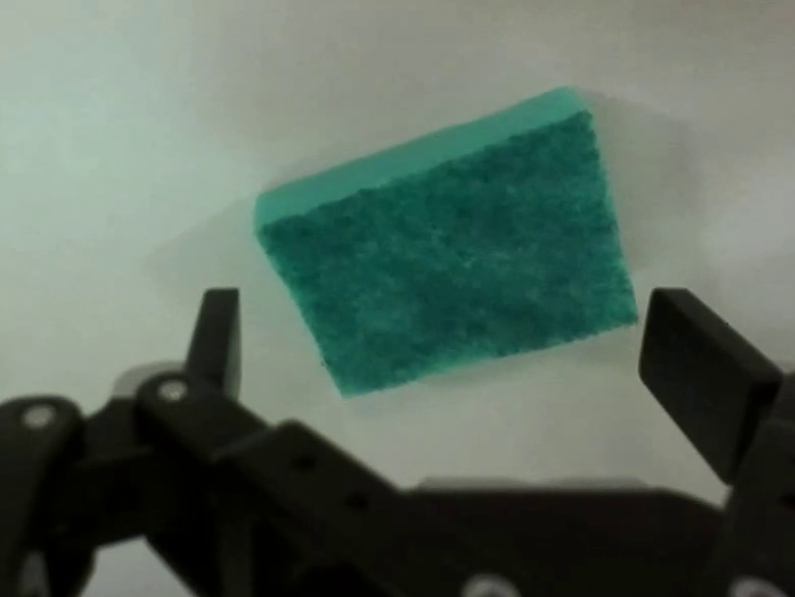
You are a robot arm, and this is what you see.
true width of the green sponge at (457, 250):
3.2 inches
